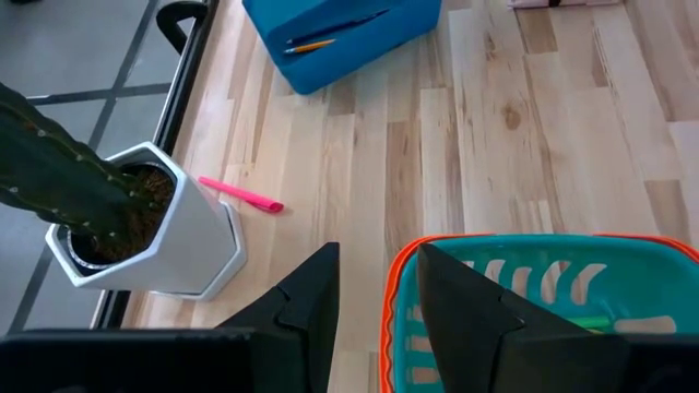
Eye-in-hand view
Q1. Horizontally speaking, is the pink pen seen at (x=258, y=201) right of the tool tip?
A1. No.

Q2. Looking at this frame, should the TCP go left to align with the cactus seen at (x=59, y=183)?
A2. Yes.

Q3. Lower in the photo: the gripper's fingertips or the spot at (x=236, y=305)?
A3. The spot at (x=236, y=305).

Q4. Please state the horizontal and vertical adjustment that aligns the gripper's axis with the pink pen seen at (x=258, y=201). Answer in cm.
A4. 13.0 cm left / 9.9 cm down.

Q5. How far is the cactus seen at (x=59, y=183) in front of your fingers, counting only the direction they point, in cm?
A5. Around 14.2 cm.

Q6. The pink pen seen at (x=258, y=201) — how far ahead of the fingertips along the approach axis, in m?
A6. Around 0.323 m.

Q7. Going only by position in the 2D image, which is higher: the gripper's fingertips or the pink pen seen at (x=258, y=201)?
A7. The pink pen seen at (x=258, y=201).

